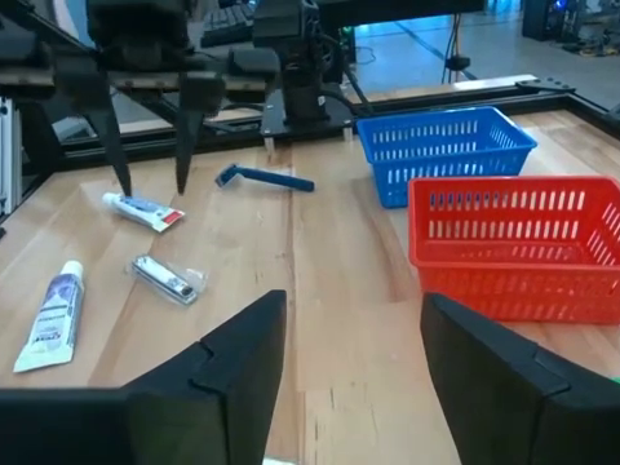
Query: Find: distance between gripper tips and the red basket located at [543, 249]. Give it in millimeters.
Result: 281
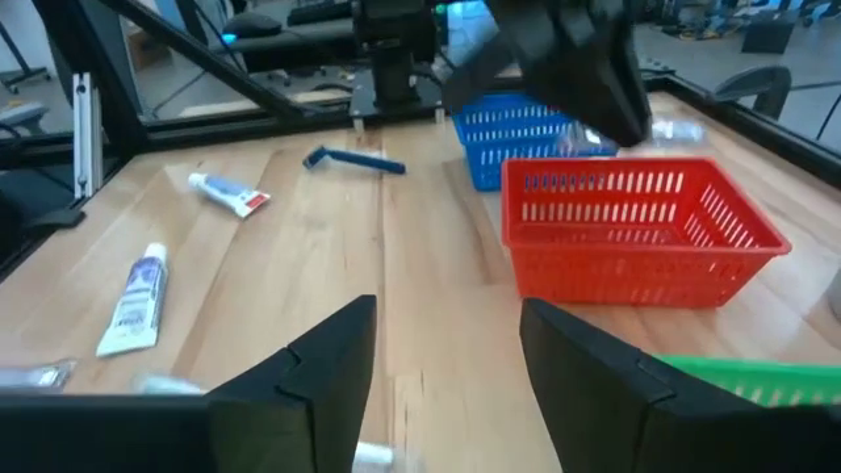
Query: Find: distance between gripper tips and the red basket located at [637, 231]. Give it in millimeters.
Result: 280
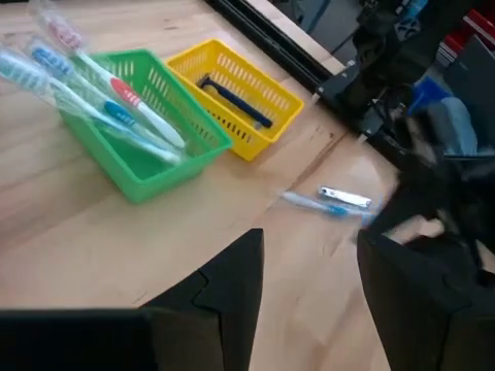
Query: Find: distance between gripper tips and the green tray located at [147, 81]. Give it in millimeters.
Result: 344
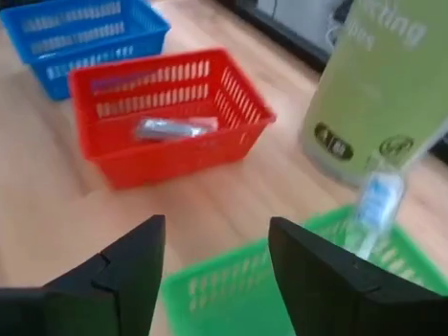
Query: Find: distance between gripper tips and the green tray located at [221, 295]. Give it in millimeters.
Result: 117
